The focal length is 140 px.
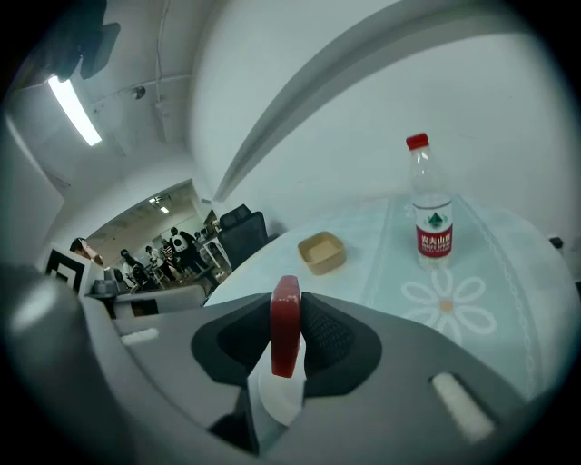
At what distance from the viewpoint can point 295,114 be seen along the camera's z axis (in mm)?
722

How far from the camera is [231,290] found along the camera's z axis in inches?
17.85

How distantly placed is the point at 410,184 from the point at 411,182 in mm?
14

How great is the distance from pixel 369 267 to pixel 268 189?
4.028 ft

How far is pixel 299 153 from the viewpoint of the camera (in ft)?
2.847

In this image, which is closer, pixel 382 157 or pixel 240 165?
pixel 382 157

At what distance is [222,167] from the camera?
1.457 m

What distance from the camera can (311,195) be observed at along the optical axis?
3.264 feet

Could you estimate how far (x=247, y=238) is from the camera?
4.241ft

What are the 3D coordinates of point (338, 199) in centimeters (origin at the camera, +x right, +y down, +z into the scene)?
(30.6, -19.7, 85.3)

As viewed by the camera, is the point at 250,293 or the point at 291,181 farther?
the point at 291,181

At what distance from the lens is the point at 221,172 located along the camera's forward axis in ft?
5.116

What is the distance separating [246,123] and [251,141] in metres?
0.187

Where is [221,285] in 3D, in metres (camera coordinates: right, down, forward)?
(-0.290, 0.236, 0.520)

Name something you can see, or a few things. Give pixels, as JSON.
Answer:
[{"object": "clear bottle", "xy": [430, 214]}, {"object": "printed flower", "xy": [446, 305]}]

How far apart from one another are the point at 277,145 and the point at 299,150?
220mm

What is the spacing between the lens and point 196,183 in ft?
8.026

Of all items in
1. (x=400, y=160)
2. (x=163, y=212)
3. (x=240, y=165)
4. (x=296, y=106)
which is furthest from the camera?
(x=163, y=212)
